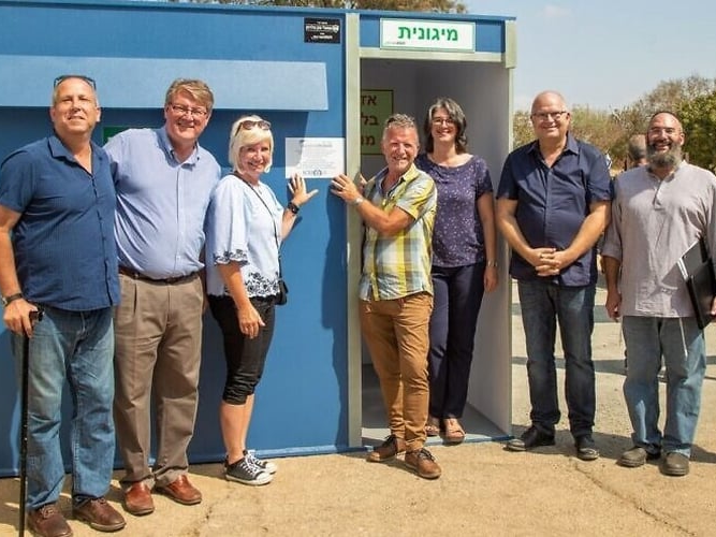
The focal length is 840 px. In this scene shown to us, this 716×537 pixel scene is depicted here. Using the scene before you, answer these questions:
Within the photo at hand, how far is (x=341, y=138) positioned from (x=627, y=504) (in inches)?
94.2

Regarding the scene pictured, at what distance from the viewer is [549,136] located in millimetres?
4562

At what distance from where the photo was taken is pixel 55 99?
3.57 metres

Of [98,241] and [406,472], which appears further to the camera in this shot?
[406,472]

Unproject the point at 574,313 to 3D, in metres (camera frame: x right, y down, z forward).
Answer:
(1.20, 0.25, 4.61)

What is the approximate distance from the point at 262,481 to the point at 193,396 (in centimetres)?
57

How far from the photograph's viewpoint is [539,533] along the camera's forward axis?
3.70 metres

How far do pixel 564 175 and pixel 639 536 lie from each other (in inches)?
75.6

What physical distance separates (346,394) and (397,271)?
83 centimetres

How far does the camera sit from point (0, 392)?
432cm

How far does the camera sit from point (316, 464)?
4.59 metres

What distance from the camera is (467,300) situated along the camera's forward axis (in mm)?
4763

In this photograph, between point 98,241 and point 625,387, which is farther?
point 625,387

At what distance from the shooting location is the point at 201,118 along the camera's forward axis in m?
3.92

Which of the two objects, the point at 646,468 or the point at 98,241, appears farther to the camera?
the point at 646,468

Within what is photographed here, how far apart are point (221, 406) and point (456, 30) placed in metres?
2.42

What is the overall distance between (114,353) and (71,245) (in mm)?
613

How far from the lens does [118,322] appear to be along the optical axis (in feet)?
12.7

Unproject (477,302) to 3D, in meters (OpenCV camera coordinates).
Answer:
(0.68, 0.19, 4.81)

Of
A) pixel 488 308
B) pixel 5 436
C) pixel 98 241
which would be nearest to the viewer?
pixel 98 241

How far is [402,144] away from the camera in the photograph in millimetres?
4365

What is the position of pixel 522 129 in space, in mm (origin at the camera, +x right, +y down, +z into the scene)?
(5694, -4820, 28944)

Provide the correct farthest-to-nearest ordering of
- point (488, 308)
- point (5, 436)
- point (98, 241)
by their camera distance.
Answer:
1. point (488, 308)
2. point (5, 436)
3. point (98, 241)
